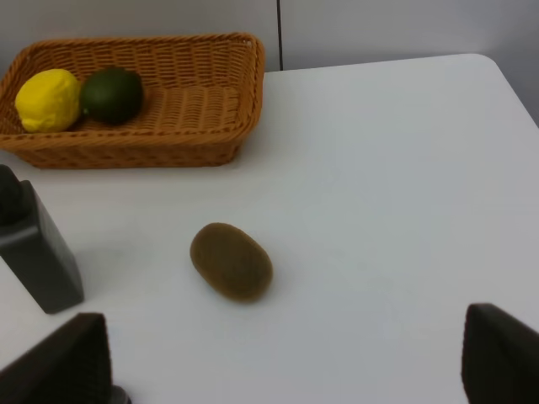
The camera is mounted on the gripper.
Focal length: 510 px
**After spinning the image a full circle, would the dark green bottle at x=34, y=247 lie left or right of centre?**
left

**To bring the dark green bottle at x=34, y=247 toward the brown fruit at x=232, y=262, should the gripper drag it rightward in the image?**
yes

